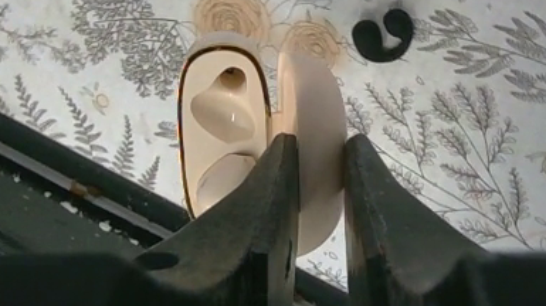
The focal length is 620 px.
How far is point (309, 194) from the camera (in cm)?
14.1
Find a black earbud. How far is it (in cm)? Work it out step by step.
Position in the image: (400, 27)
Edge pixels: (357, 48), (412, 27)
Apparent span = √((412 − 357)² + (48 − 27)²) = 59 px
Real span ≈ 2.6 cm
Depth = focal length × real span ÷ apparent span = 620 × 2.6 ÷ 59 = 27.3 cm
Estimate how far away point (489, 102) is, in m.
0.27
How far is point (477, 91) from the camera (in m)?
0.27
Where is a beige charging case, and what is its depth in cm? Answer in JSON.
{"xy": [229, 123], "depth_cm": 15.4}
